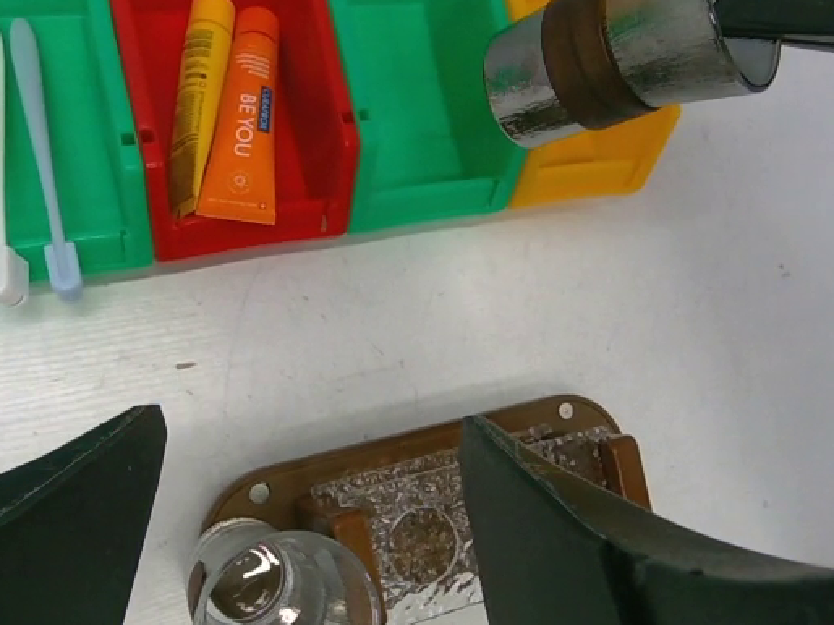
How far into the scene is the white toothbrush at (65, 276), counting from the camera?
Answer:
It's about 12.8 in away.
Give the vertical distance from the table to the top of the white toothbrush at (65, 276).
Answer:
It reaches 2.4 in.
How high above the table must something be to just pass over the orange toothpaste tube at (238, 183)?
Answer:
It reaches 1.9 in.
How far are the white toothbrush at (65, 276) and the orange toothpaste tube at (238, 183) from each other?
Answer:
Estimated: 4.4 in.
